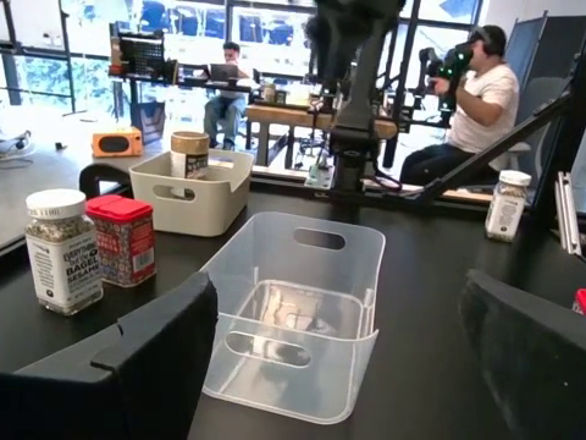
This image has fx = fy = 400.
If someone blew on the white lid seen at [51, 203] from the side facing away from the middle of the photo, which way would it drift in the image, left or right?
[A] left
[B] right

B

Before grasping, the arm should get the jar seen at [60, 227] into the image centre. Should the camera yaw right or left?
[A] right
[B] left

B

